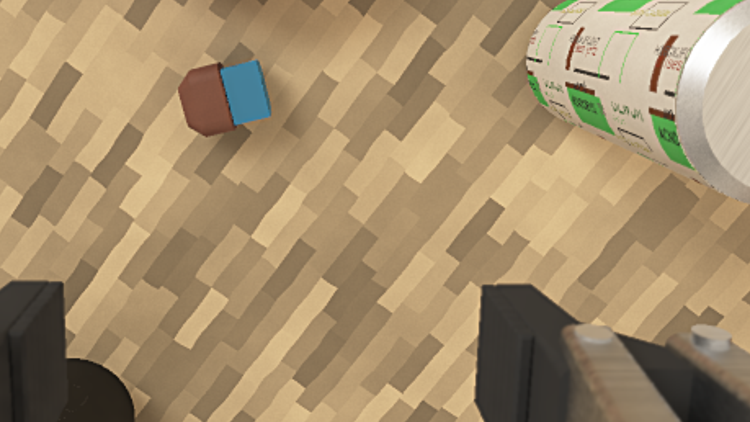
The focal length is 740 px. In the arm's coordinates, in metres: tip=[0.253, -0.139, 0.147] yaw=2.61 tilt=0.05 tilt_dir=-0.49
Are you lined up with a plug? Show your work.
Plug: at (224, 97)
Spot straight below the gripper: (296, 133)
Gap right in the picture ~ -0.028 m
Gap up in the picture ~ 0.017 m
Picture right, in the arm's axes = (cos(yaw), sin(yaw)) = (cos(2.61), sin(2.61)) = (-0.862, 0.507)
Picture up, in the arm's axes = (-sin(yaw), cos(yaw)) = (-0.507, -0.862)
Move = gap right * picture right + gap up * picture up = -0.028 * (-0.862, 0.507) + 0.017 * (-0.507, -0.862) = (0.016, -0.029) m
New position = tip + move = (0.253, -0.139) + (0.016, -0.029) = (0.269, -0.168) m
Distance to move = sqrt(0.016**2 + (-0.029)**2) = 0.033 m
Lined up (within 0.02 m)? 0.033 >= 0.02, so no
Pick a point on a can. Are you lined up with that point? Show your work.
Can: at (727, 84)
Spot straight below the gripper: (296, 133)
Gap right in the picture ~ 0.102 m
Gap up in the picture ~ 0.037 m
Picture right, in the arm's axes = (cos(yaw), sin(yaw)) = (cos(2.61), sin(2.61)) = (-0.862, 0.507)
Picture up, in the arm's axes = (-sin(yaw), cos(yaw)) = (-0.507, -0.862)
Move = gap right * picture right + gap up * picture up = 0.102 * (-0.862, 0.507) + 0.037 * (-0.507, -0.862) = (-0.107, 0.020) m
New position = tip + move = (0.253, -0.139) + (-0.107, 0.020) = (0.146, -0.119) m
Distance to move = sqrt((-0.107)**2 + 0.020**2) = 0.109 m
Lined up (within 0.02 m)? 0.109 >= 0.02, so no
